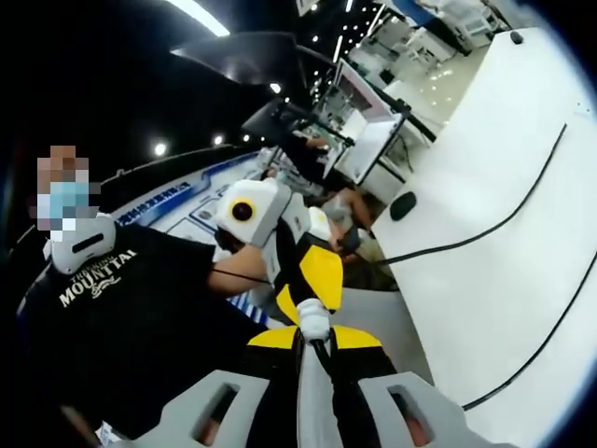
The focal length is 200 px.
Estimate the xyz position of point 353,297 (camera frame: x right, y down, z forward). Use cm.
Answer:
(9.4, 13.3, 37.8)

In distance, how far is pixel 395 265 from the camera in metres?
0.441

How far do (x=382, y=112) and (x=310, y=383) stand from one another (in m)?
0.707

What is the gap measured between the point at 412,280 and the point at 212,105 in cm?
332.1

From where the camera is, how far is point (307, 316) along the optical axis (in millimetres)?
113

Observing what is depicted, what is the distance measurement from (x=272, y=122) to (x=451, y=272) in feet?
4.314

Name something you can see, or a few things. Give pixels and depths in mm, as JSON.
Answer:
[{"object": "gland", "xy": [312, 320], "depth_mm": 110}]

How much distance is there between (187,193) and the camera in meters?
2.191

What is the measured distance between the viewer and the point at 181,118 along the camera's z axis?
1.965 m

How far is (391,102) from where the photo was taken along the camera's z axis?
513mm

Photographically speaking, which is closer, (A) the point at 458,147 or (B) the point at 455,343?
(B) the point at 455,343

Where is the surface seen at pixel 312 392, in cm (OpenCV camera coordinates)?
(0.9, 24.0, 22.2)

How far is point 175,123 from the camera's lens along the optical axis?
193.0 centimetres

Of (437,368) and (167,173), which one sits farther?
(167,173)

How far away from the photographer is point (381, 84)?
259.9 cm

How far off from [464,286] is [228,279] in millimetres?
452

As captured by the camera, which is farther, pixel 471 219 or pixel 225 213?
pixel 471 219

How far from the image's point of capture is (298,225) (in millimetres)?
173
